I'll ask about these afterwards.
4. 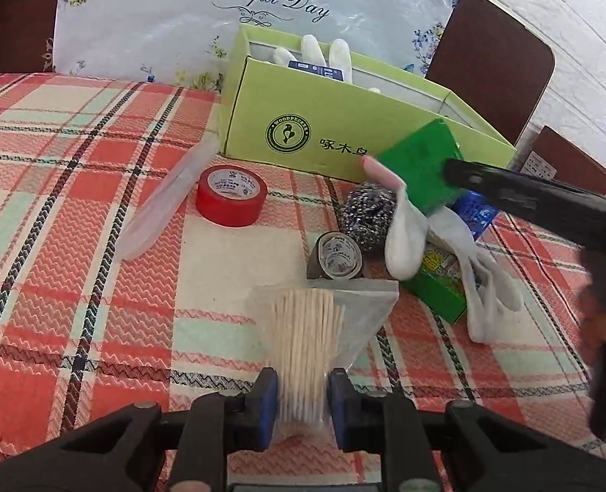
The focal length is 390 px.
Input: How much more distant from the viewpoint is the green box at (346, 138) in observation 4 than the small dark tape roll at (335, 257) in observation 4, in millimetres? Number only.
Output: 91
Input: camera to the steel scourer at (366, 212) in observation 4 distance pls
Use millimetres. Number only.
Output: 261
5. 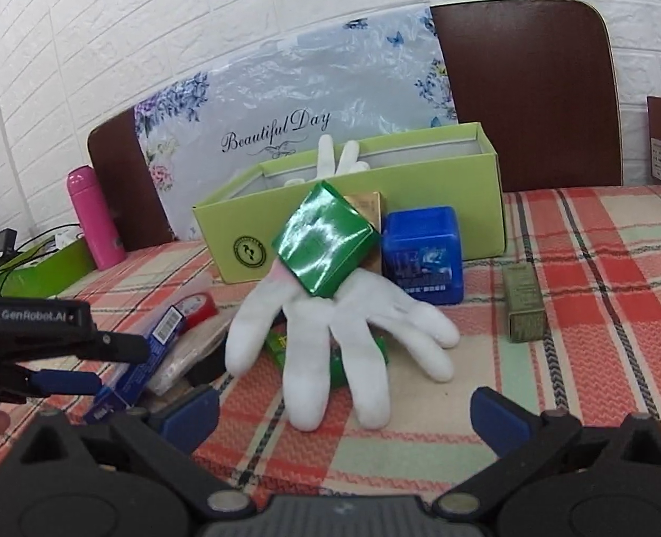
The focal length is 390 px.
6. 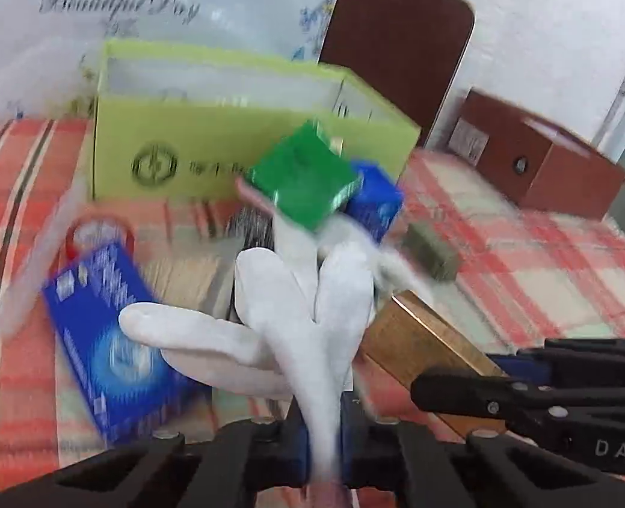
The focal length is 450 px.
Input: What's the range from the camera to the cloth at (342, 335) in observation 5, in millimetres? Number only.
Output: 216
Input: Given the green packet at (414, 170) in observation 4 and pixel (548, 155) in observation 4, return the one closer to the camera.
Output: green packet at (414, 170) in observation 4
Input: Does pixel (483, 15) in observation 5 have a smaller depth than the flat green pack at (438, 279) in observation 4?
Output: Nope
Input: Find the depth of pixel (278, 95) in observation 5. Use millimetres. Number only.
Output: 489
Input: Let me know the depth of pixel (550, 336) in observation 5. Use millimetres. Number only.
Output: 211
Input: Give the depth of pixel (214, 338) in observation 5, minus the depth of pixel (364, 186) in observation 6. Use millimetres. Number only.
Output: -87
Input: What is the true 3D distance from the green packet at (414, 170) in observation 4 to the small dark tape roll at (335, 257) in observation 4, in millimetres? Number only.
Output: 103
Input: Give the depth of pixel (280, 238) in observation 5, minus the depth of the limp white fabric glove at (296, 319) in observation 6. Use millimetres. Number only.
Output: 147
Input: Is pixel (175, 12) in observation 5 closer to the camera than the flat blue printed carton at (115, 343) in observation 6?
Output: Nope
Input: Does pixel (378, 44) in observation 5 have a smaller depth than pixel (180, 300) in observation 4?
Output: Nope
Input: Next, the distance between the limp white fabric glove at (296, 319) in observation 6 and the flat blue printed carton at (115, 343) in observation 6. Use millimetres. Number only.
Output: 102
